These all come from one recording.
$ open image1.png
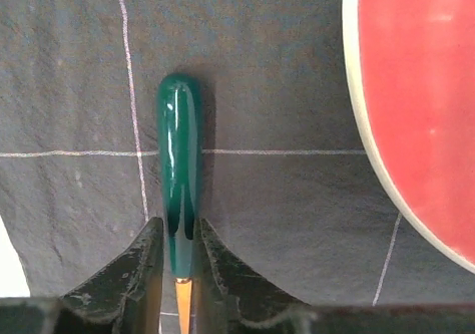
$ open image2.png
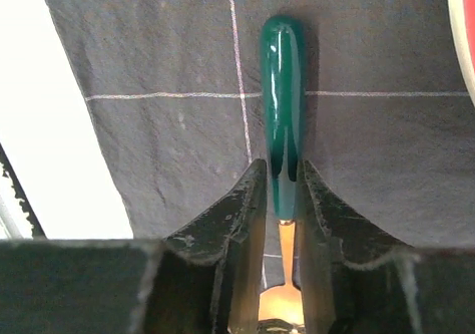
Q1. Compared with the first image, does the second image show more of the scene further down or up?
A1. down

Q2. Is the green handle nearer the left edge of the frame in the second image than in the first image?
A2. no

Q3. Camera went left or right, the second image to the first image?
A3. right

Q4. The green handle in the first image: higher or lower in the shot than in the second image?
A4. lower

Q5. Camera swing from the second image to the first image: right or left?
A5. right

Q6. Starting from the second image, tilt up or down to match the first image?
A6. up

